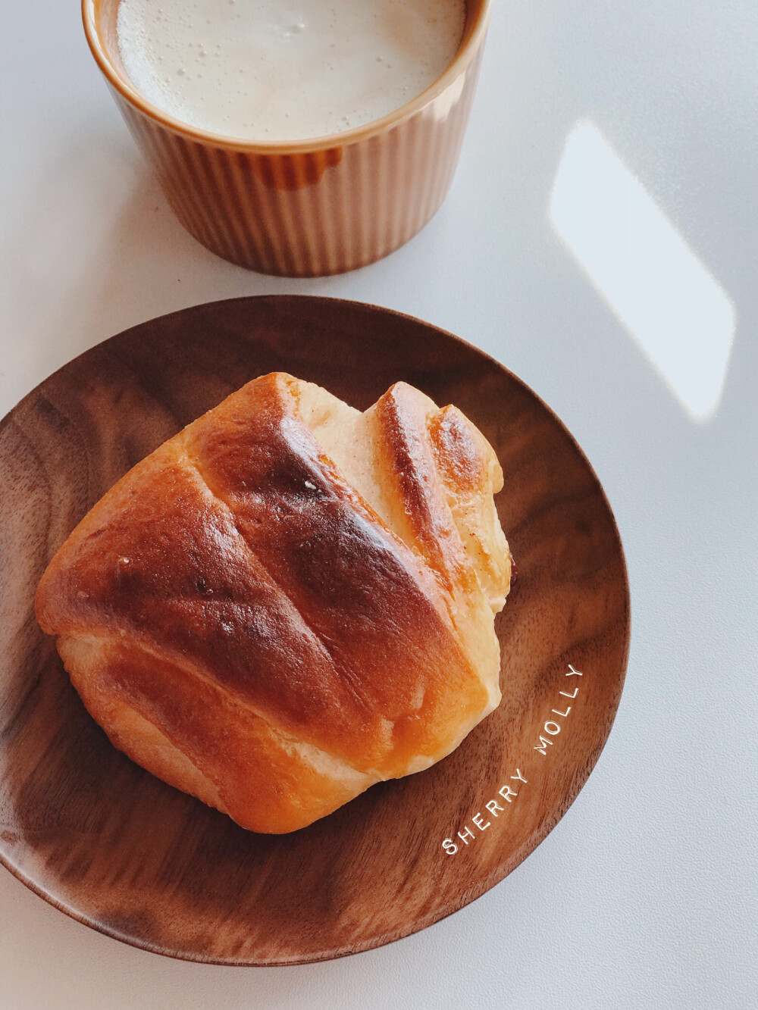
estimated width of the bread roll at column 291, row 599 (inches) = 4
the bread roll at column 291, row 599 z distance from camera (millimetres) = 342
